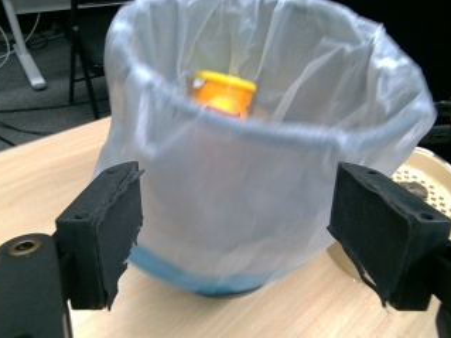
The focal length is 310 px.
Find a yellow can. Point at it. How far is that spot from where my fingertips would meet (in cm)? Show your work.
Where the fingertips would meet: pixel (238, 188), depth ≈ 11.4 cm
Yellow can: pixel (224, 92), depth ≈ 31.5 cm
Ahead = object depth - fingertip depth = 31.5 - 11.4 = 20.1 cm
Right of the fingertips ≈ 0.2 cm
Down from the fingertips ≈ -8.5 cm
Distance = sqrt(ahead^2 + right^2 + down^2) = sqrt(20.1^2 + 0.2^2 + (-8.5)^2) = 21.8 cm
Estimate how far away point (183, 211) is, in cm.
19.0
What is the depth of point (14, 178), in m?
0.45
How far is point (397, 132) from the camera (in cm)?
18.6
